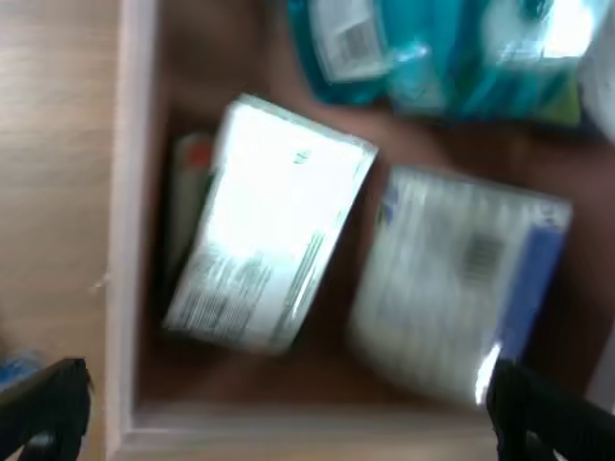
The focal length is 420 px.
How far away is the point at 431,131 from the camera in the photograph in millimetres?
212

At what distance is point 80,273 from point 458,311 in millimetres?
171

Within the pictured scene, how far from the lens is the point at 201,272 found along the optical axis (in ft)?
0.498

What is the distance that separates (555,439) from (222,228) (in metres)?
0.112

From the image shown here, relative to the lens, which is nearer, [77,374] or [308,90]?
[77,374]

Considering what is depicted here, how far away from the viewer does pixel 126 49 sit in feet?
0.561

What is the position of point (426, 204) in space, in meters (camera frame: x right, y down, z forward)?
(0.047, -0.011, 0.169)

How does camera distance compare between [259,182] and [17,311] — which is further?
[17,311]

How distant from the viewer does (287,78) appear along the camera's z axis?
0.620 ft

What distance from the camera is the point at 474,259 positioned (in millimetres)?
165

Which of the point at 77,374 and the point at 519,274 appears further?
the point at 519,274

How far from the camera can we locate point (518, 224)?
0.517 feet

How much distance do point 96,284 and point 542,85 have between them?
0.649 feet

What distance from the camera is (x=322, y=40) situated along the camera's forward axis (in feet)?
0.480

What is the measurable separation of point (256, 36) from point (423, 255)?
118 millimetres

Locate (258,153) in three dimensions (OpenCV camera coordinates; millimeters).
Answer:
(-18, -27, 146)

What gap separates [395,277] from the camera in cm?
17.7

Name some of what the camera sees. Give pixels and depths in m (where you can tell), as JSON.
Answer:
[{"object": "blue-and-white packet", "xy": [458, 282], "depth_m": 0.169}, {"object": "white packet", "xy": [267, 231], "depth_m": 0.152}, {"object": "container", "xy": [131, 192]}]
